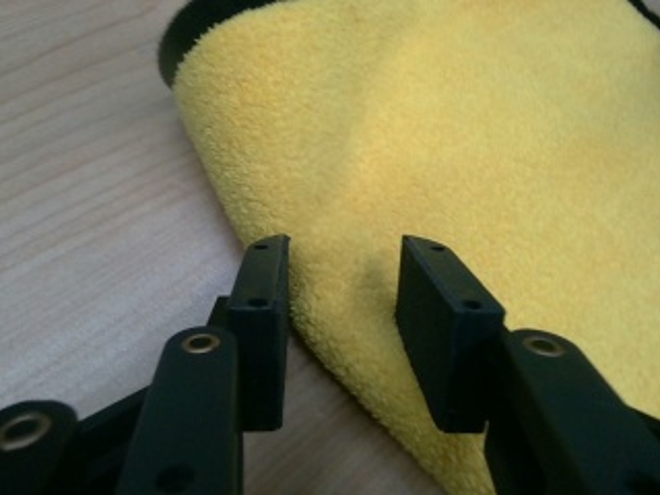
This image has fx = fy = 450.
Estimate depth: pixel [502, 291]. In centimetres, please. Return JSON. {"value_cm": 10.6}
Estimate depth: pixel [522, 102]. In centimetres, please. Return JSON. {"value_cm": 15.1}
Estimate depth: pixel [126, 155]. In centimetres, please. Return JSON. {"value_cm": 12.8}
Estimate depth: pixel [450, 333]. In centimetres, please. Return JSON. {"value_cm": 7.2}
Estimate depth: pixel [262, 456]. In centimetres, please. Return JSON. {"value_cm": 10.0}
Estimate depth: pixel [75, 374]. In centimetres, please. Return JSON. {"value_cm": 9.9}
